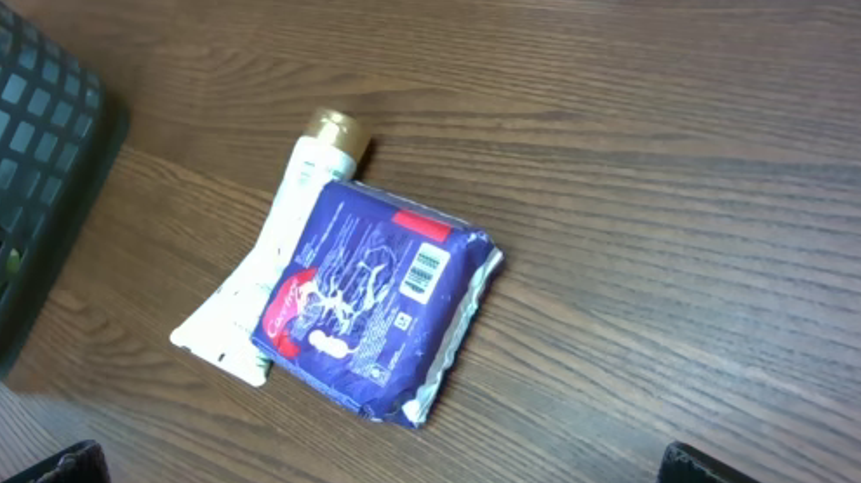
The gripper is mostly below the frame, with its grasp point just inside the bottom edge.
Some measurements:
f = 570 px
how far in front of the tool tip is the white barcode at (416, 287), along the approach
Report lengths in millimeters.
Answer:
223 mm.
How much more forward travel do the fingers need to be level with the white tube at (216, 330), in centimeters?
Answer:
28 cm.
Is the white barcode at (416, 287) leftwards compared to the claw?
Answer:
No.
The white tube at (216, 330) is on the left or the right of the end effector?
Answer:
Left.
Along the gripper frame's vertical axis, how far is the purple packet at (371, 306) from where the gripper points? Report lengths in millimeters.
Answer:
Down: 92 mm.
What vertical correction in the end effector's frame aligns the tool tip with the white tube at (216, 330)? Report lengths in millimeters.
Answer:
Down: 143 mm.
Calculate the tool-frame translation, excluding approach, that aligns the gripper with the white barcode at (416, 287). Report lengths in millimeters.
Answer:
Right: 20 mm; down: 77 mm.
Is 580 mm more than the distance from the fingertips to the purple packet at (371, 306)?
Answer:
Yes.
